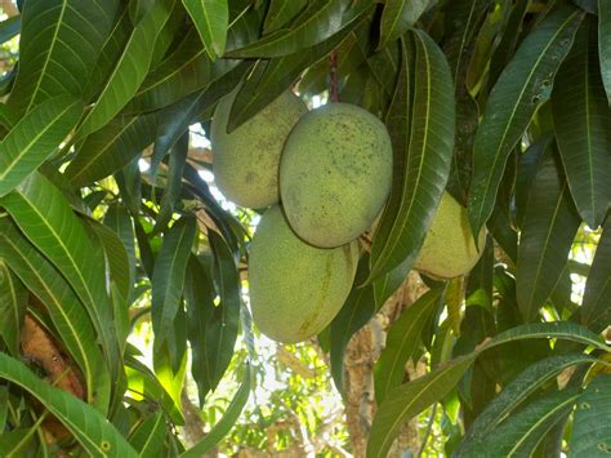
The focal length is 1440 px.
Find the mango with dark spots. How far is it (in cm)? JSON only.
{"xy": [335, 173], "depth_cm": 113.4}
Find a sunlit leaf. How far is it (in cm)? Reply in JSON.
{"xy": [516, 106], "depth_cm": 106.1}
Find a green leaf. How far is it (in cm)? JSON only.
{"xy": [415, 154], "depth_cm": 108.9}
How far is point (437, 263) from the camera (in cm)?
124.1
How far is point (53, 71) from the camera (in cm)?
96.2
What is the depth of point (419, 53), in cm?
111.1
